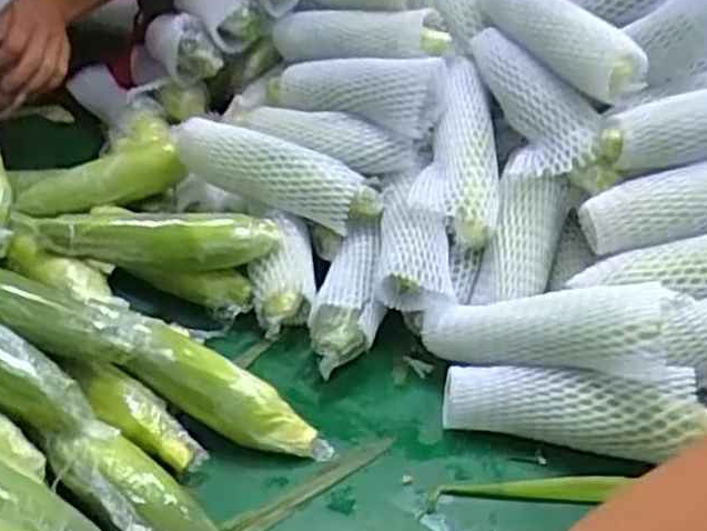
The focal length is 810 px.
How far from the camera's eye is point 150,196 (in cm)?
94.0

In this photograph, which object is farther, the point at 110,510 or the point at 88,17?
the point at 88,17

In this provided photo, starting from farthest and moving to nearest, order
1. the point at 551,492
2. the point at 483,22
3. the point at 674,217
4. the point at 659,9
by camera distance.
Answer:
the point at 483,22 → the point at 659,9 → the point at 674,217 → the point at 551,492

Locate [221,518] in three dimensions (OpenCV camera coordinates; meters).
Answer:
(-0.111, 0.212, 0.679)

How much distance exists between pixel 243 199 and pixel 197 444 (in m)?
0.323

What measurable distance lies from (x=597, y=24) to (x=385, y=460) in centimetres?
48.1

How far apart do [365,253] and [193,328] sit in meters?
0.195

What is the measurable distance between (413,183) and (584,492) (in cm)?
35.0

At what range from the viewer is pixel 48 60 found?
3.252 ft

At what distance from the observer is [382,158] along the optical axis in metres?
0.890

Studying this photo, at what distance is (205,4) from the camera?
1086 mm

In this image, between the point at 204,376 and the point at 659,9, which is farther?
the point at 659,9

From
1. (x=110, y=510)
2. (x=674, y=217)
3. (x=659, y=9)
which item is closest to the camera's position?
(x=110, y=510)

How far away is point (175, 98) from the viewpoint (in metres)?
1.081

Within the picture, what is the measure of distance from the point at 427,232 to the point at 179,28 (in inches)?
18.62

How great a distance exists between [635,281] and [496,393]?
0.546ft

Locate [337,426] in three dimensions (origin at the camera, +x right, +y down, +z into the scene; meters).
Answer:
(-0.014, 0.148, 0.746)

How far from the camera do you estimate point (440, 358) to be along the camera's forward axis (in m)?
0.799

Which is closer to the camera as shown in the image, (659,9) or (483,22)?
(659,9)

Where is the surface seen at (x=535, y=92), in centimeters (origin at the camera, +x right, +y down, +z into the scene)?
(18.8, -17.9, 84.1)

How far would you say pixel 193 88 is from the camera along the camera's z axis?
105.7 centimetres

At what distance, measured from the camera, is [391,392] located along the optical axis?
78.4 centimetres

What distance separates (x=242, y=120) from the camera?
94.9cm
